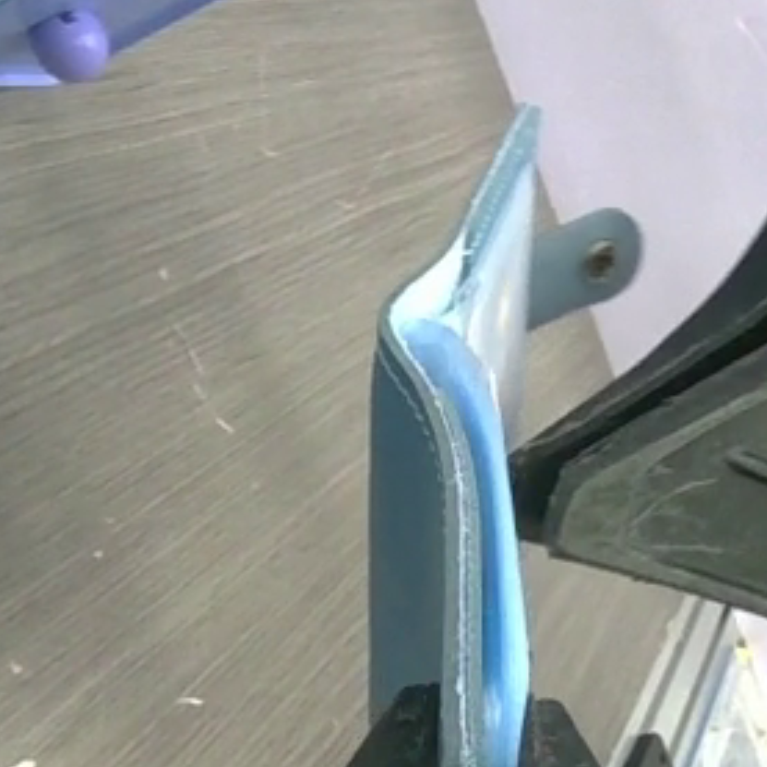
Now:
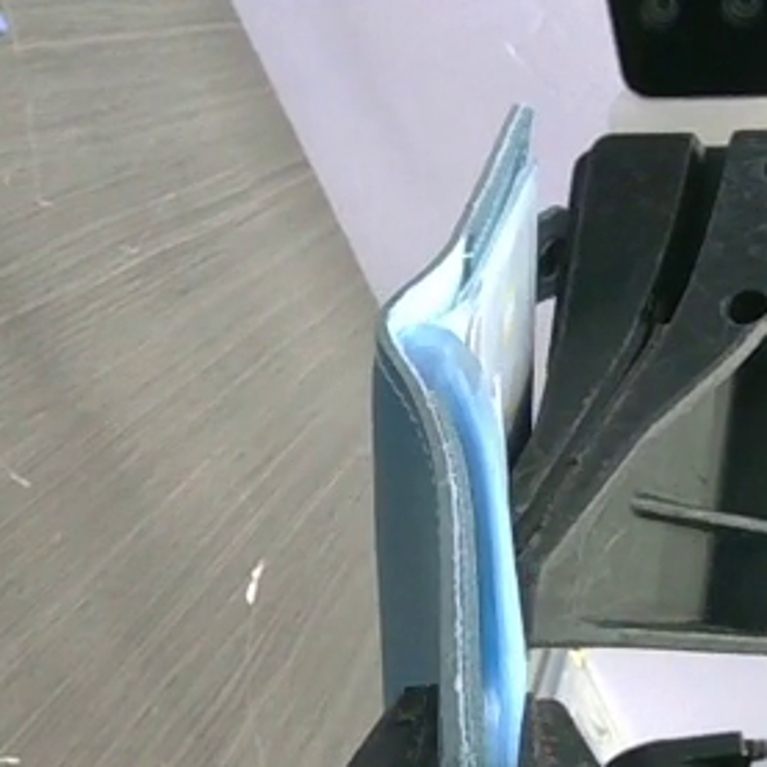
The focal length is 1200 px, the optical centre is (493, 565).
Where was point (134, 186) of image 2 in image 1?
[355, 142]
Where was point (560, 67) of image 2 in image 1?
out of view
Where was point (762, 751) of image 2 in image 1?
out of view
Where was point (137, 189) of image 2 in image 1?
[357, 145]
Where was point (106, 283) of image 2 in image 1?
[321, 237]
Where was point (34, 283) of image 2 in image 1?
[254, 232]
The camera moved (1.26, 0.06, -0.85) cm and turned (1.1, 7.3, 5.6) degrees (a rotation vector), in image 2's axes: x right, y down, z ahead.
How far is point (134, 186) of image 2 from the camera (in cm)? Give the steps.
Same point in image 1: (355, 142)
Lens distortion: small
Without the rotation = (355, 142) rotated by (-1.1, -7.3, -5.6) degrees = (158, 181)
Parallax in x = 158 − 134 = 24 px
Pixels from centre = 158 − 493 = -335 px
Depth = (focal length × move right − pixels from centre × move ahead) ÷ parallax = (1200 × 1.26 − (-335) × (-0.85)) ÷ 24 = (1512 − 284.75) ÷ 24 = 1227.25 ÷ 24 = 51.1 cm
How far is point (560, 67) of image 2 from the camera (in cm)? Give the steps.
Same point in image 1: out of view, so can't triangulate
Depth by eye ≈ 67.8 cm
